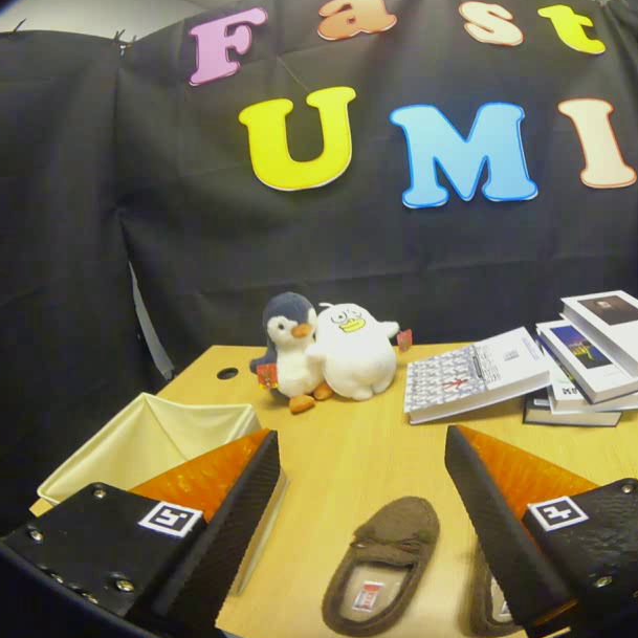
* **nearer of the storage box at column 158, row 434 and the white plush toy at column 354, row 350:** The storage box
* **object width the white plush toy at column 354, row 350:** 0.157 metres
